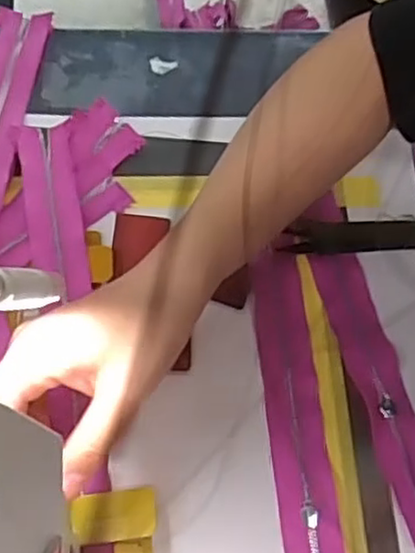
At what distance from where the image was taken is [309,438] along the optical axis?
0.385 m

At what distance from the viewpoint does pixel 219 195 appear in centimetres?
36.0

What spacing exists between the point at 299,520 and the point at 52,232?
0.744 ft

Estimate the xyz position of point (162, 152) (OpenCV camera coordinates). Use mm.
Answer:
(-30, -82, 469)

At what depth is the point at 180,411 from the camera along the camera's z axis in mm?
388

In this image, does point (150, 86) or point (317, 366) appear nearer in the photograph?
point (317, 366)

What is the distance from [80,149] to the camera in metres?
0.453

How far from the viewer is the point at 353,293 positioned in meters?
0.430

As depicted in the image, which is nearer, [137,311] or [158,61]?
[137,311]

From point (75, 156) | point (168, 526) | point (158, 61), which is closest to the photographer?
point (168, 526)

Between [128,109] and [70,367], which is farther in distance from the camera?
[128,109]

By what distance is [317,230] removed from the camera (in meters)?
0.440

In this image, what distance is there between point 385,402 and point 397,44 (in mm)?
203

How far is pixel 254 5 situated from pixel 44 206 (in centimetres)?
56.0

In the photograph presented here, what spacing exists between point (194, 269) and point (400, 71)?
17.8cm

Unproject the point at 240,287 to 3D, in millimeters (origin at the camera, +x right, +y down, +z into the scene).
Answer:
(20, 7, 418)

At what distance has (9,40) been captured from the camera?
50.6cm

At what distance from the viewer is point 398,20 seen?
0.396 m

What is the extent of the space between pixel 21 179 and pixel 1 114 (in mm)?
48

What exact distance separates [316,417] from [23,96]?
0.944 feet

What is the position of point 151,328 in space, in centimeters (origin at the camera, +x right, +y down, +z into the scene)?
(-2.6, 2.4, 31.5)

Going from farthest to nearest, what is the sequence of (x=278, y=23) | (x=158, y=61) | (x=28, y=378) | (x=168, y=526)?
(x=278, y=23), (x=158, y=61), (x=168, y=526), (x=28, y=378)

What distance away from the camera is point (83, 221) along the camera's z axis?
0.440 metres
